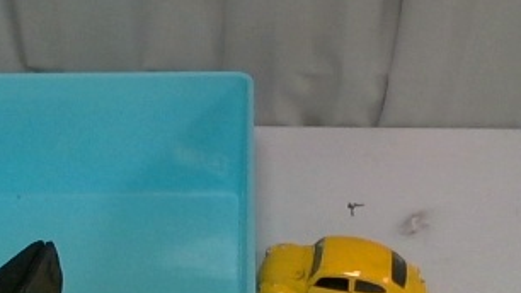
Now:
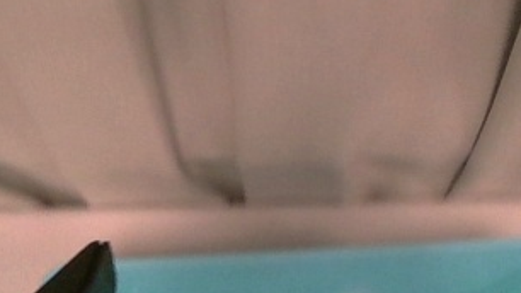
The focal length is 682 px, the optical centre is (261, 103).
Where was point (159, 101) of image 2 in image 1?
[7, 6]
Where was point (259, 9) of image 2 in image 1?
out of view
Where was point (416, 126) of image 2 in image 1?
[182, 43]
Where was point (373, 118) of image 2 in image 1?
[150, 31]
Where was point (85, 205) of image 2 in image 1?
out of view
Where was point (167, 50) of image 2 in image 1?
out of view
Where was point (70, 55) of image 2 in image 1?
out of view
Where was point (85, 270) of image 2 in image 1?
on the gripper
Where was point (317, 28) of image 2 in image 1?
out of view
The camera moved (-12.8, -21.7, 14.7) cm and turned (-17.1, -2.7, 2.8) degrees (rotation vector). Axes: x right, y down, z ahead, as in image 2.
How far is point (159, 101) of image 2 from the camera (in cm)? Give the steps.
In image 1: (7, 6)
Lens distortion: small
Without the rotation = (7, 6) rotated by (17.1, 2.7, -2.8) degrees = (12, -201)
Disparity in y = -201 - 101 = -302 px
Pixels from centre = -201 - 103 = -304 px
Depth = (focal length * move down - pixels from centre * move ahead) / disparity = (682 * (-21.7) - (-304) * 14.7) / (-302) = (-14799.4 - (-4468.8)) / (-302) = -10330.6 / (-302) = 34.2 cm
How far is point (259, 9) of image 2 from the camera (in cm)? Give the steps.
In image 1: out of view, so can't triangulate
Depth: about 28.4 cm
